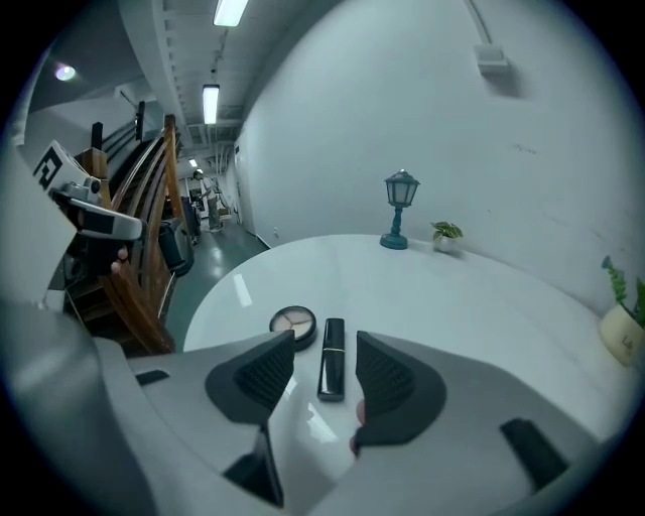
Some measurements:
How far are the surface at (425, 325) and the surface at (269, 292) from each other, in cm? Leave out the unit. 22
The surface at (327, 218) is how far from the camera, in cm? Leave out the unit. 90
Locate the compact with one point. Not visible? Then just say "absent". (293, 324)
